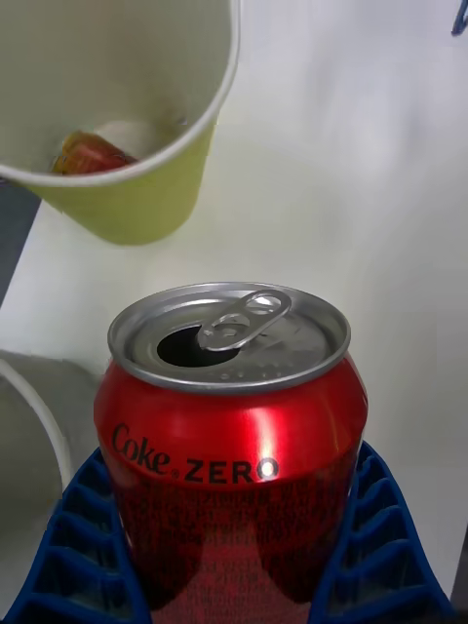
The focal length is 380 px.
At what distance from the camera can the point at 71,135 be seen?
0.418 meters

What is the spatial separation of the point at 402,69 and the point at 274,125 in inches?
7.95

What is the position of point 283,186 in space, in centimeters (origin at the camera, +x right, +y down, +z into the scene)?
(6.5, -16.2, 48.7)

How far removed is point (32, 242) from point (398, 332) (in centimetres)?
45.9

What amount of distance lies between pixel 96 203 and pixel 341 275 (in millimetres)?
316

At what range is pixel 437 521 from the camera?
18.14 inches

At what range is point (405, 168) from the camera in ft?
1.660

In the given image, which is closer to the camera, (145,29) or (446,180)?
(145,29)

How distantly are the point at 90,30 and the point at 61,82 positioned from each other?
0.191 ft

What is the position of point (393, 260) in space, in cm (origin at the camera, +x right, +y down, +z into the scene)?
(20.7, -6.9, 49.1)

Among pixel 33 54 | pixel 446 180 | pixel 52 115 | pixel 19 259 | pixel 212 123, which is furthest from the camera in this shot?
pixel 446 180

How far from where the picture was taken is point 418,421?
1.547 feet

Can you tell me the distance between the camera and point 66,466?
0.206m

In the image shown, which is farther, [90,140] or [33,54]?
[90,140]

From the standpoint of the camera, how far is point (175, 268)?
1.518ft

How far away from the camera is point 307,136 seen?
0.497 metres

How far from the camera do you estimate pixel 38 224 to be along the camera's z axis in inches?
17.82

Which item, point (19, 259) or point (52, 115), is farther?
point (19, 259)

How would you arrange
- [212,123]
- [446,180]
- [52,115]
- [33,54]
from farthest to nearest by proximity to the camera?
[446,180] > [52,115] > [33,54] > [212,123]

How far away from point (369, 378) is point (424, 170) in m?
0.289

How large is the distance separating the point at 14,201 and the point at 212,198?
0.774ft

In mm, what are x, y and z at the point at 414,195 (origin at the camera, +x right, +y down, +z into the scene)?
(241, -157, 504)

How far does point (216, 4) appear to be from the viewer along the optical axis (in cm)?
25.5
